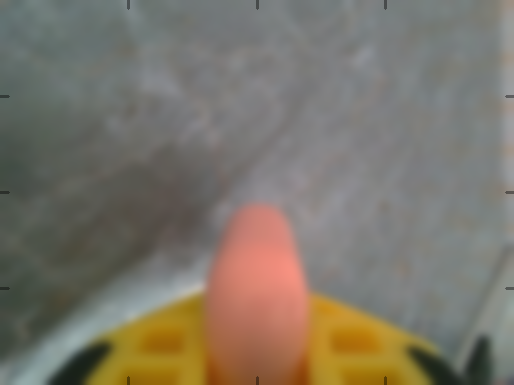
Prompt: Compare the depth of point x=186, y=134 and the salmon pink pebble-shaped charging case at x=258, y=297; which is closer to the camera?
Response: the salmon pink pebble-shaped charging case at x=258, y=297

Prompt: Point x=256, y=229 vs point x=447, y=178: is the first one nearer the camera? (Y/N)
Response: Y

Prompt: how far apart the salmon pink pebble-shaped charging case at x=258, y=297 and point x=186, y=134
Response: 3.0 inches

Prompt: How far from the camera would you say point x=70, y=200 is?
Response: 3.7 inches

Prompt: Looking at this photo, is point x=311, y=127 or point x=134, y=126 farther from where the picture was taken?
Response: point x=311, y=127

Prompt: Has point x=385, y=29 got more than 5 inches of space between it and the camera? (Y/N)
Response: Y

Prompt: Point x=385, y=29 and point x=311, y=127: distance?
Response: 4.2 inches

